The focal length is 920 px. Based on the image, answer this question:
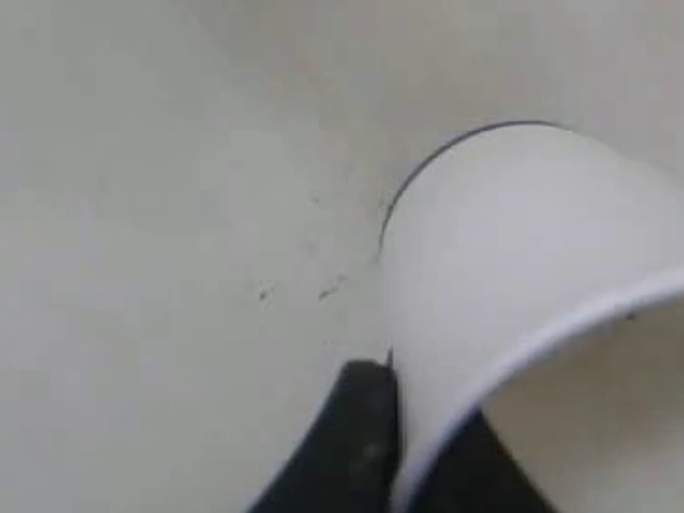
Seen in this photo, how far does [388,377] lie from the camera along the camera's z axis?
0.366 ft

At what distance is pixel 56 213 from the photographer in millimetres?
196

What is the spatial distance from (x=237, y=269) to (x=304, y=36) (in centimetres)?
5.4

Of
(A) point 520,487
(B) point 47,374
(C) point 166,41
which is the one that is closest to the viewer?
(A) point 520,487

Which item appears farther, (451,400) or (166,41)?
(166,41)

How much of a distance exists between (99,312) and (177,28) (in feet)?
0.216

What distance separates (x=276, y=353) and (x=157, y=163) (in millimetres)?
52

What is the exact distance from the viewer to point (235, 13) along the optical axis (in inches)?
7.01

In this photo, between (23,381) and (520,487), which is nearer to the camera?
(520,487)

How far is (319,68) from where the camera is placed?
0.602ft

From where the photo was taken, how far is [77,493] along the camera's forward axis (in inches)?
8.92

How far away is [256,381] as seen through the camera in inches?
8.51

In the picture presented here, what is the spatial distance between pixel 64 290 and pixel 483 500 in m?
0.140

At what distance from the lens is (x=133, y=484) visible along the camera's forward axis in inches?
8.92

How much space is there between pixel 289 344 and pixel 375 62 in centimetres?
6.8

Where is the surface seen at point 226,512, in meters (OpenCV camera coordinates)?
(-0.028, 0.061, 0.232)

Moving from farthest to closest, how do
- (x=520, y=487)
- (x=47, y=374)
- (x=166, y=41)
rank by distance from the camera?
(x=47, y=374) → (x=166, y=41) → (x=520, y=487)

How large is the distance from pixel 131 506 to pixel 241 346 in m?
0.050

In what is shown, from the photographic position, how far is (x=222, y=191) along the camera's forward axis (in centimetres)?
19.5

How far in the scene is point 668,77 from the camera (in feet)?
0.621

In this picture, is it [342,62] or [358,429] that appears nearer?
[358,429]

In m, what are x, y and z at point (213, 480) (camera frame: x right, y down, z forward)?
(-0.030, 0.053, 0.227)

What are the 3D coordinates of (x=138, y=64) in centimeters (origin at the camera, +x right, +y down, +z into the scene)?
(-4.0, -3.8, 18.2)
